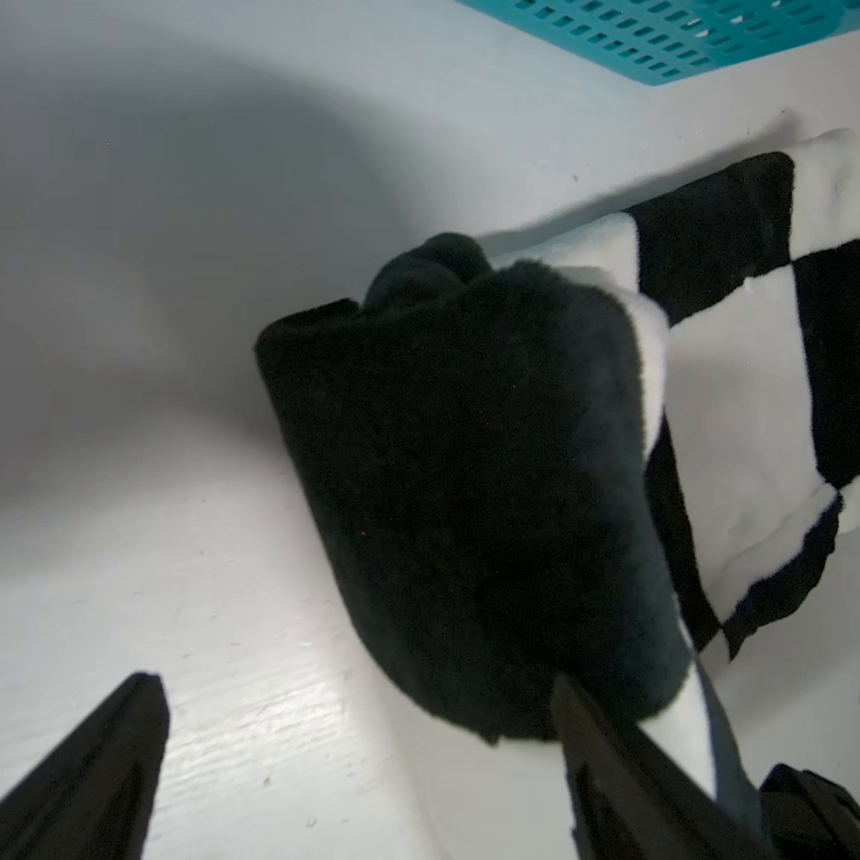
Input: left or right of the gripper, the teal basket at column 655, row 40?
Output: right
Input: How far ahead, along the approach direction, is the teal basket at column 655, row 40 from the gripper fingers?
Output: 19.1 centimetres
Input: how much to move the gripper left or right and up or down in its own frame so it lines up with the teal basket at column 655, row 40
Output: right by 12.5 centimetres and up by 13.2 centimetres
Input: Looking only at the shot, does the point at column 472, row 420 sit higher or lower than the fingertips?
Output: higher
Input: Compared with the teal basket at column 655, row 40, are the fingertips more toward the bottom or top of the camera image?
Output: bottom
